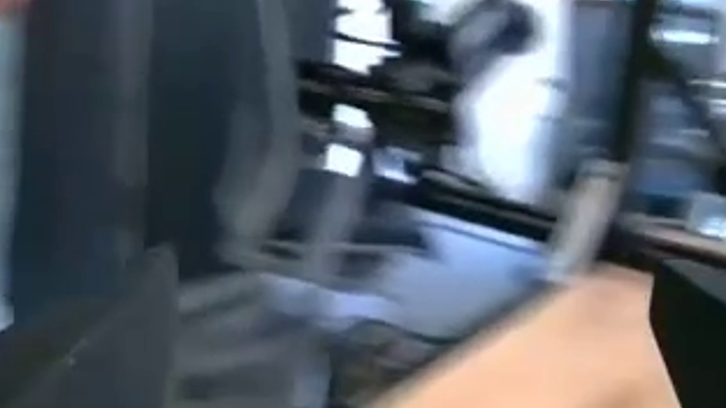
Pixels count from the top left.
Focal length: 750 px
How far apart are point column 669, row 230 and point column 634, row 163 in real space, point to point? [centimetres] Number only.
9
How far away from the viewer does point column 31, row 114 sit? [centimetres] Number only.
148
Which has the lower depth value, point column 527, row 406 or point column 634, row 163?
point column 527, row 406
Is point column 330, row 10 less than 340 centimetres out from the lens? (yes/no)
Yes
